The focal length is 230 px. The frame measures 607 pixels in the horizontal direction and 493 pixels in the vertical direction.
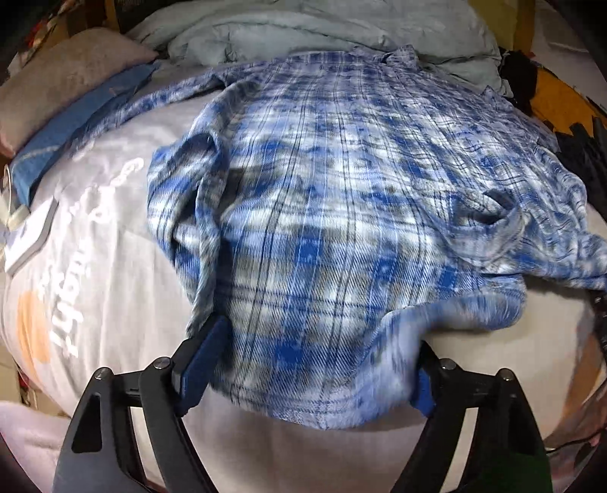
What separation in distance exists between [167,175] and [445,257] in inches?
7.27

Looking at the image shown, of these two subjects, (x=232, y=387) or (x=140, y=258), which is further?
(x=140, y=258)

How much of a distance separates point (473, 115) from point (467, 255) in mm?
330

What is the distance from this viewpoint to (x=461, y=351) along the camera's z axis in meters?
0.09

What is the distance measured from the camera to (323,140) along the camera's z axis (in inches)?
6.97

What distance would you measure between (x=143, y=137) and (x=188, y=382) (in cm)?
29.8

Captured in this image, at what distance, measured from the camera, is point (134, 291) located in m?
0.12

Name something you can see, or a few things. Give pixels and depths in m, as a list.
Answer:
- shared plaid shirt [323,212]: 0.118 m

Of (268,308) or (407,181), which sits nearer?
(268,308)

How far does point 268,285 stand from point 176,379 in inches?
2.27

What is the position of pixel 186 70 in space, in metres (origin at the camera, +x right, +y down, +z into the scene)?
(-0.361, -0.574, 0.492)

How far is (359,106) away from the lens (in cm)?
23.2

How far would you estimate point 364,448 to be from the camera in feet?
0.25

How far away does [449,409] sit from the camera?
4.7 cm

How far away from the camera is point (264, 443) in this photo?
0.08 m

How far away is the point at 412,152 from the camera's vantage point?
0.570ft

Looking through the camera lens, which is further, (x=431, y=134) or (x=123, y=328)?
(x=431, y=134)

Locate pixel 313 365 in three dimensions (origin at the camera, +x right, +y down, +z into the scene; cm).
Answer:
(0.5, 4.8, 9.2)
